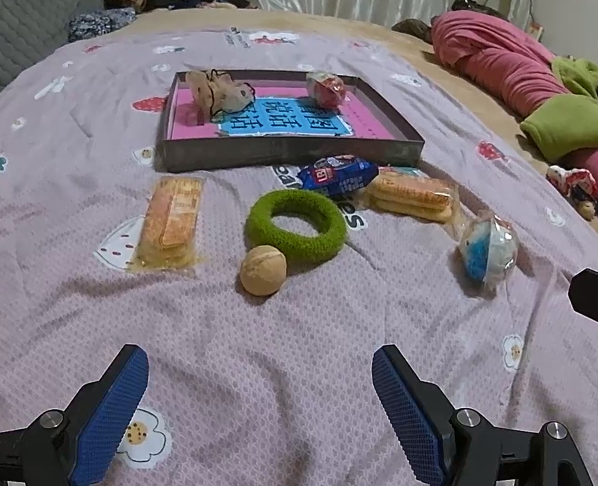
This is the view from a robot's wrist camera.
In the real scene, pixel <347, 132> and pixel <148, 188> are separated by 0.26 m, point to point.
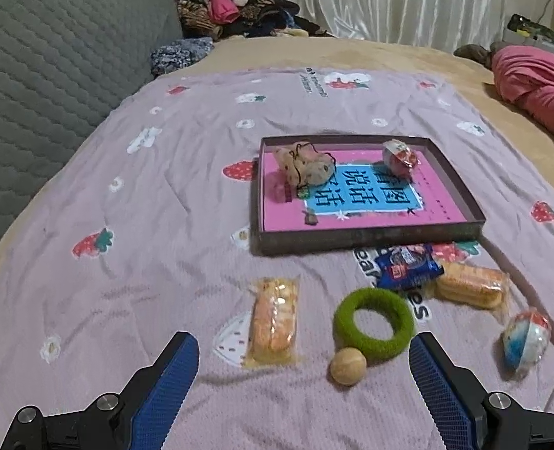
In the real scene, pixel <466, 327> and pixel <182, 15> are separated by 1.90 m, point to point.
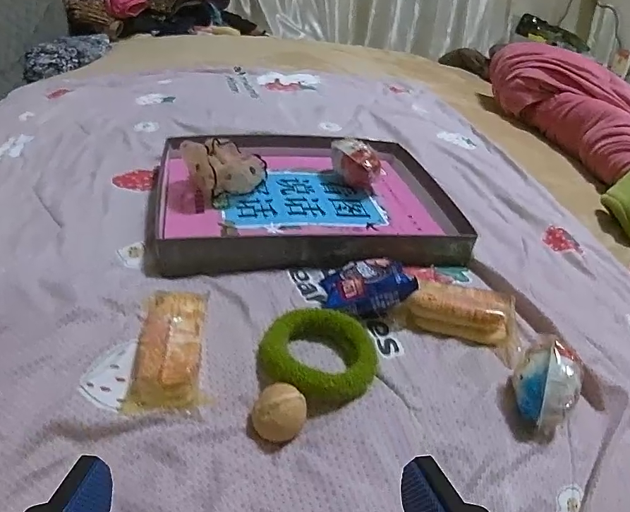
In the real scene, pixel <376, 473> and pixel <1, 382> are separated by 0.24 m, point to point.
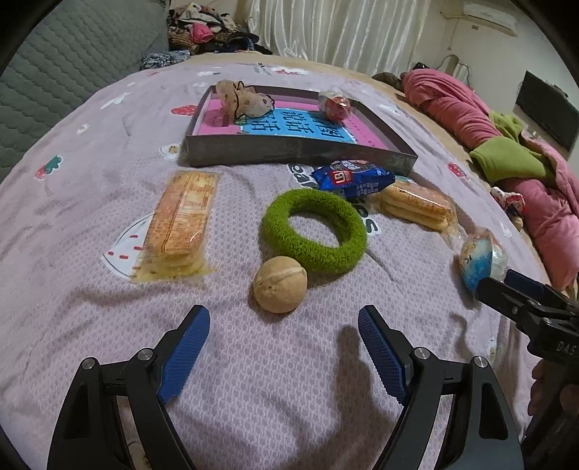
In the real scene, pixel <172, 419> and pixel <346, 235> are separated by 0.16 m, point to point.
